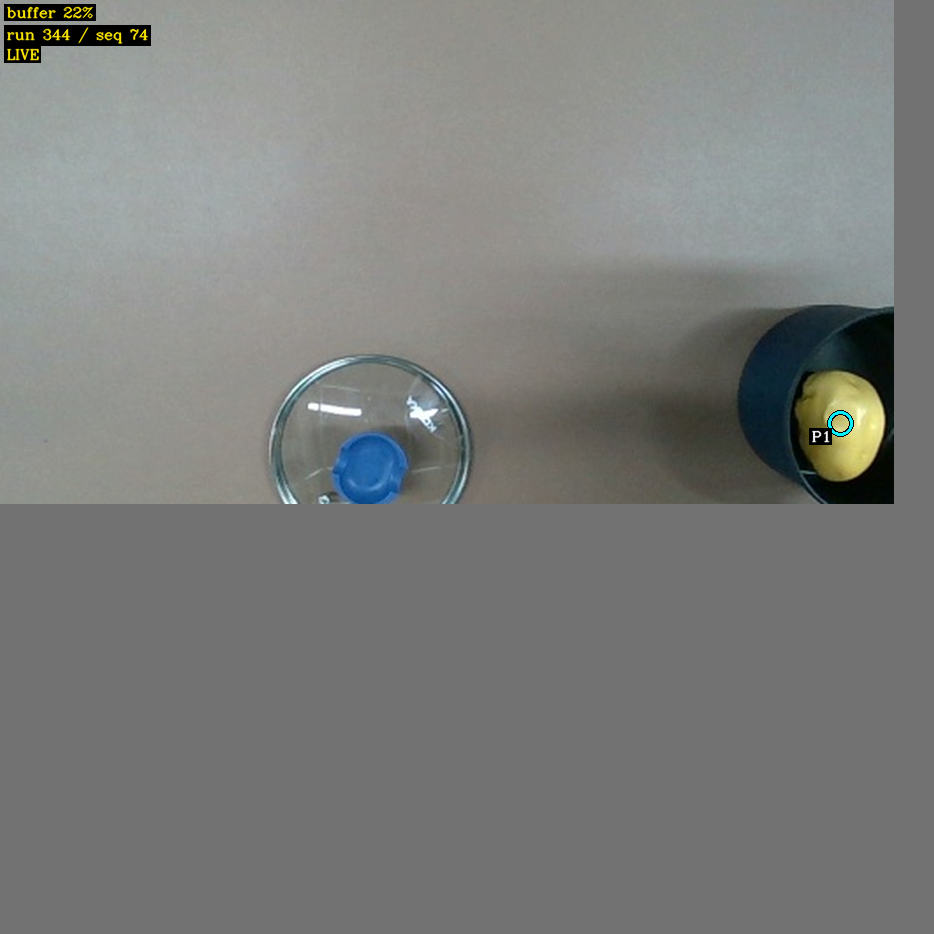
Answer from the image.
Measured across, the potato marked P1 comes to 6 centimeters.
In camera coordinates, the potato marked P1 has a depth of 51 centimeters.
